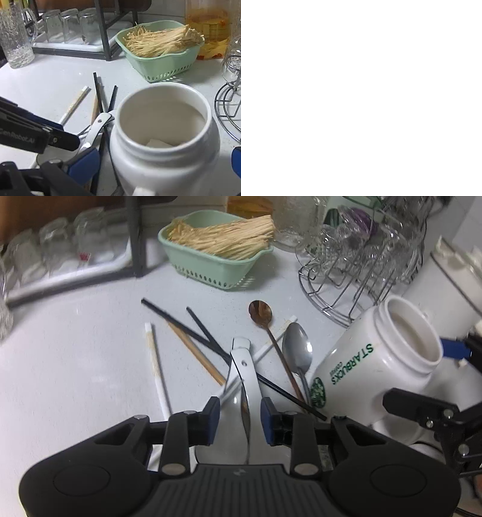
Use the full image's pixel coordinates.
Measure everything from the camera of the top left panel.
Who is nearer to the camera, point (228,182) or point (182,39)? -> Point (228,182).
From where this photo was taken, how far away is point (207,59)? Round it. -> Approximately 41 cm.
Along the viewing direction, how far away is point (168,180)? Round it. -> Approximately 13 cm.
